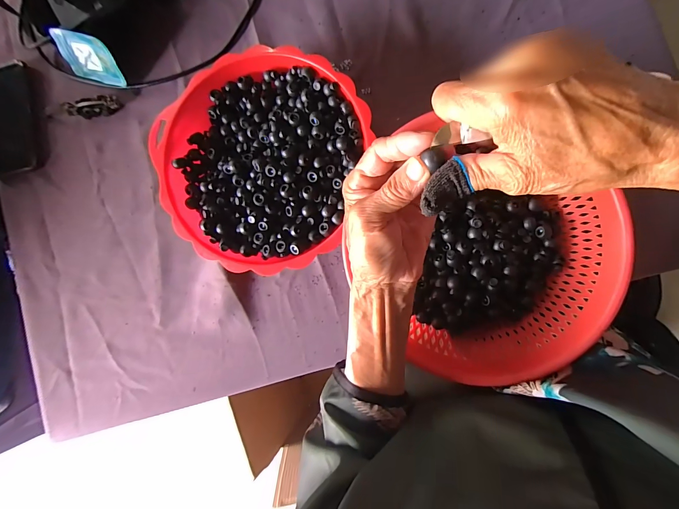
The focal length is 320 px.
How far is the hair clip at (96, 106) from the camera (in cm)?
45.5
